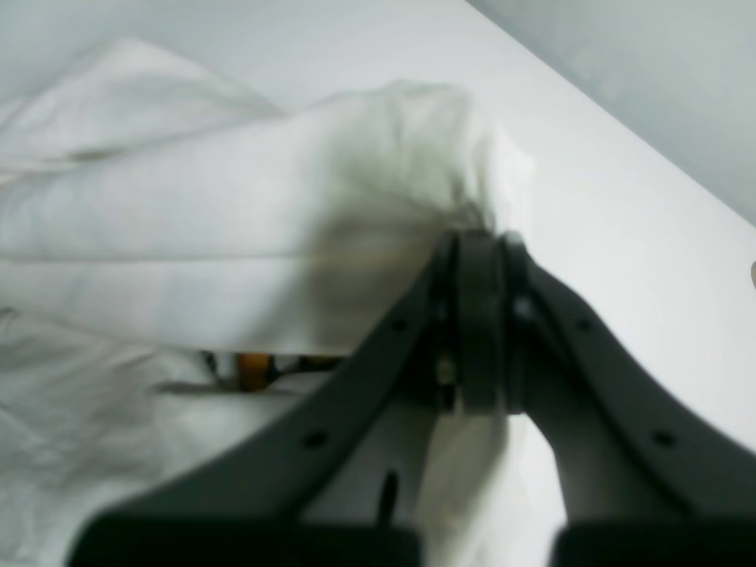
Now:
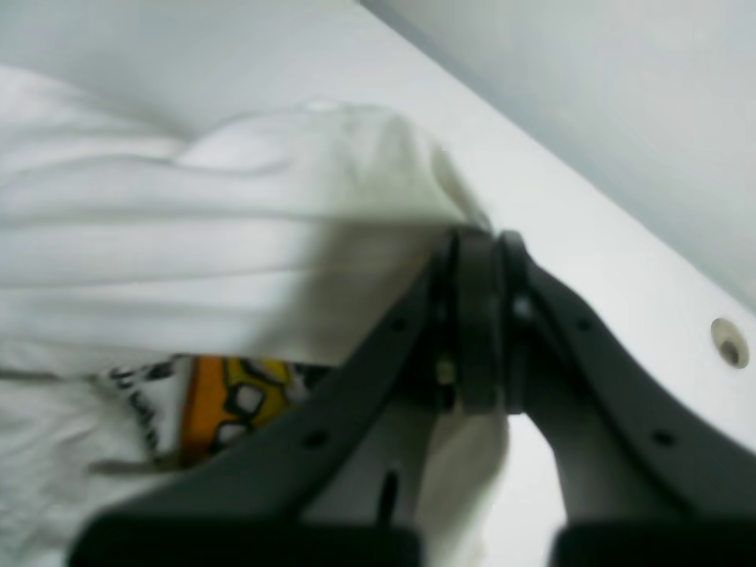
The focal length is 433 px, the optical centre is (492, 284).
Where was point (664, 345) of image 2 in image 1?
[704, 286]
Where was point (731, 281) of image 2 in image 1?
out of view
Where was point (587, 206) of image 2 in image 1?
[621, 146]
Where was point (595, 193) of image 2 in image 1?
[628, 132]
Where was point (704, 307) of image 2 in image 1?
[743, 250]
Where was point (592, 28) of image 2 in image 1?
out of view
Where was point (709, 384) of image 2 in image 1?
[750, 325]
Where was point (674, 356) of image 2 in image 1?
[714, 297]
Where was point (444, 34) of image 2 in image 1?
out of view
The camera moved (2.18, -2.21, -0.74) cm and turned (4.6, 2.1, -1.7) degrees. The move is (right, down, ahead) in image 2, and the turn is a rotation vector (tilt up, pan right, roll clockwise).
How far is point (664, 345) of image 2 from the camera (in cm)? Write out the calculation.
Match in image 1: (704, 286)
Lens distortion: small
Without the rotation = (704, 286) rotated by (-4.6, -2.1, 1.7) degrees = (685, 327)
Parallax in x = 685 - 664 = 21 px
Pixels from centre = 685 - 492 = 193 px
Depth = (focal length × move right - pixels from centre × move ahead) / parallax = (433 × 2.18 - 193 × (-0.74)) / 21 = (943.94 - (-142.82)) / 21 = 1086.76 / 21 = 51.8 cm
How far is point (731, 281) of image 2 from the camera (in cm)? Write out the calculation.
Match in image 1: out of view, so can't triangulate
Estimated depth ≈ 68.9 cm
